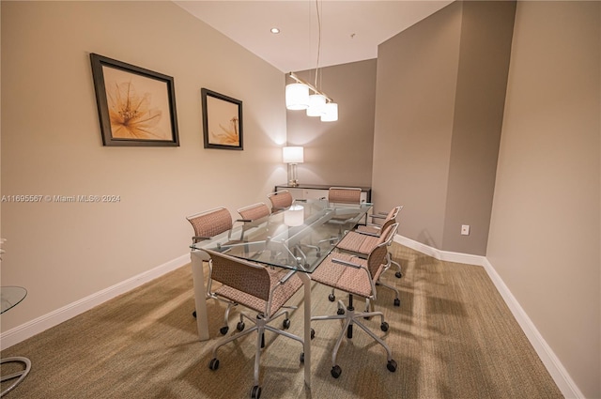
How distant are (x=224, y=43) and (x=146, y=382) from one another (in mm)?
3565

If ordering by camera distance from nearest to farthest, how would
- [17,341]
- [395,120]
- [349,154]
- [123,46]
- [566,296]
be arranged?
[566,296] → [17,341] → [123,46] → [395,120] → [349,154]

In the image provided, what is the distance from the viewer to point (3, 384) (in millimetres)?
1392

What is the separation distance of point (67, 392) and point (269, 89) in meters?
4.16

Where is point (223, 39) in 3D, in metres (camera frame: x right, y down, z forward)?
(-1.00, -2.06, 3.10)

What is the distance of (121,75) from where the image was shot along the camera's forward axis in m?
2.09

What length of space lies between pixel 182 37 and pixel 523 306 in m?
4.06

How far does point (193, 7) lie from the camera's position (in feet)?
8.36

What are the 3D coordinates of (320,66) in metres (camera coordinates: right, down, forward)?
(0.35, -2.33, 4.19)

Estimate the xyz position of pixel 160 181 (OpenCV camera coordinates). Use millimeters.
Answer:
(-1479, -188, 2527)

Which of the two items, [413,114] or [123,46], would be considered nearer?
[123,46]

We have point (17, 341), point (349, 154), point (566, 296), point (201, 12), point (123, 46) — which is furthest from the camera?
point (349, 154)

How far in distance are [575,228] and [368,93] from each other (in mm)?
3316

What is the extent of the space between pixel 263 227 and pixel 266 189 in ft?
6.93

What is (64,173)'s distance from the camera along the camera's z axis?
6.00ft

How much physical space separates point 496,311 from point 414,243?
132cm

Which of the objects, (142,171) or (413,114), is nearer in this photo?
(142,171)

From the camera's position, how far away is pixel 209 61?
2959 millimetres

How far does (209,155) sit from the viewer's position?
3.09 meters

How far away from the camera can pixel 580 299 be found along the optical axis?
50.5 inches

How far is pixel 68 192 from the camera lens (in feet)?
6.13

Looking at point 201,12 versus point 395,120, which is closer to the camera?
point 201,12

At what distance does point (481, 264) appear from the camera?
2809 mm
